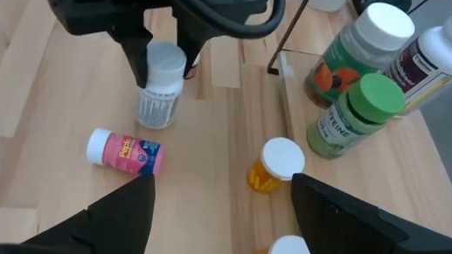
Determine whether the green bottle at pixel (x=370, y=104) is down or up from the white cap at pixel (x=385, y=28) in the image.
down

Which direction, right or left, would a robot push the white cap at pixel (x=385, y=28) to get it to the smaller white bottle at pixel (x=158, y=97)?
left

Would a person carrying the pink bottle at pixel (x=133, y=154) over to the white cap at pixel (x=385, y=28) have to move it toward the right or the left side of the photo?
right

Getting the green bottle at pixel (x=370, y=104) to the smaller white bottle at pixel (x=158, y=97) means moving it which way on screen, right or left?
left

